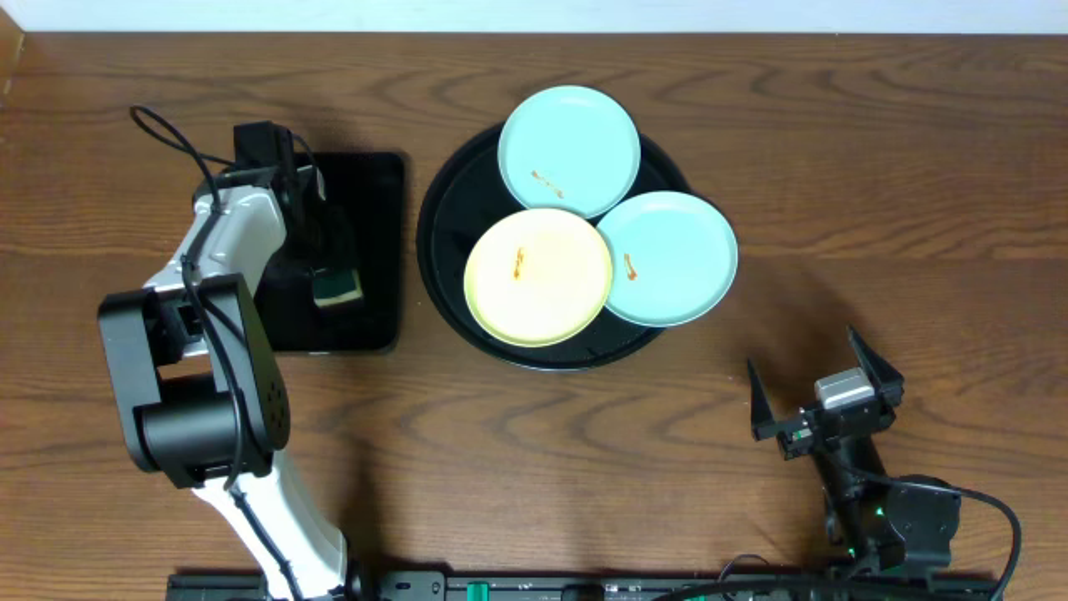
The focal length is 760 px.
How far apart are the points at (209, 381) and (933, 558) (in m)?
0.542
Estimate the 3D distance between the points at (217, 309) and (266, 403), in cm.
7.1
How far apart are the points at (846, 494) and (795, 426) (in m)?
0.072
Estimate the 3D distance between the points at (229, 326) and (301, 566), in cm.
24.4
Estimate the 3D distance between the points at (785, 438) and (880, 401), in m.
0.109
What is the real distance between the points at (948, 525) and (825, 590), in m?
0.133
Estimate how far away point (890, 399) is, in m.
0.708
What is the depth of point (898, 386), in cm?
69.4
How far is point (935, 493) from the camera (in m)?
0.594
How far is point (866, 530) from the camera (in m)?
0.632
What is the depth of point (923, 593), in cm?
63.4
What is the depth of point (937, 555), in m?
0.575
